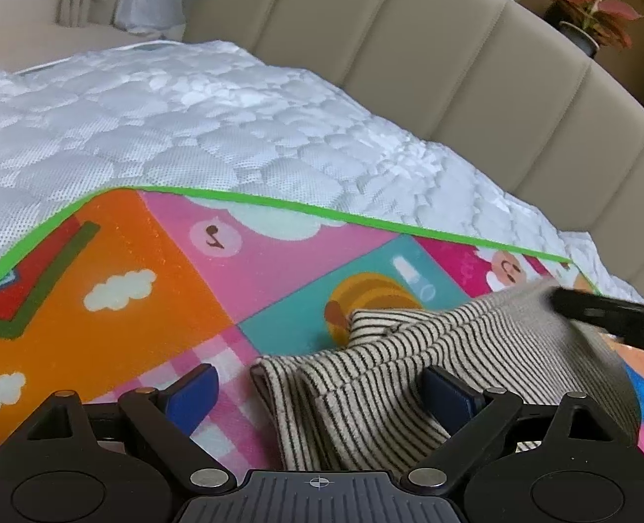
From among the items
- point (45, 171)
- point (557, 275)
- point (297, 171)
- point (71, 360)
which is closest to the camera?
point (71, 360)

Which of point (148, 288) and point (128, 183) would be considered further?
point (128, 183)

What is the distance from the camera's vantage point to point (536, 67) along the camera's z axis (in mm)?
494

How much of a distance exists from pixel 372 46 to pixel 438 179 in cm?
28.0

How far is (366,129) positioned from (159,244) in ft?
1.28

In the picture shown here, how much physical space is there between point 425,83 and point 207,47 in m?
0.38

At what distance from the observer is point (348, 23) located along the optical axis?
548 mm

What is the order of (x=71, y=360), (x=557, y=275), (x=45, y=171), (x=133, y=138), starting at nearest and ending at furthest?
(x=71, y=360)
(x=45, y=171)
(x=133, y=138)
(x=557, y=275)

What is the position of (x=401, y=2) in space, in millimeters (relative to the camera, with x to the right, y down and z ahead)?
(134, -442, 507)

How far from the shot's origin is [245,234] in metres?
0.22

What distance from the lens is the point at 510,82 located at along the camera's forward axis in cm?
52.4

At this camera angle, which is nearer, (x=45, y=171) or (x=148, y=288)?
(x=148, y=288)

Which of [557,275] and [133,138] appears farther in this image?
[557,275]

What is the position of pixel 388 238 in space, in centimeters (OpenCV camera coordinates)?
(5.3, -1.8, 29.4)

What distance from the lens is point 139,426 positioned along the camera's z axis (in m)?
0.07

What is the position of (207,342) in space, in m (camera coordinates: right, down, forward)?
(-0.051, 0.036, 0.158)

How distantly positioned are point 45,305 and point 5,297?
0.02 metres

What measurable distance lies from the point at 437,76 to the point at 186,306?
57.8cm

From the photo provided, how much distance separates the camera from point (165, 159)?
0.26 m

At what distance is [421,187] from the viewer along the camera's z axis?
1.409 feet

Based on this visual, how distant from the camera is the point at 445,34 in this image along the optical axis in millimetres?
516

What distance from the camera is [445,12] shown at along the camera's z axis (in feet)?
1.63

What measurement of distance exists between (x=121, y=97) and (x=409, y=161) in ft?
1.19
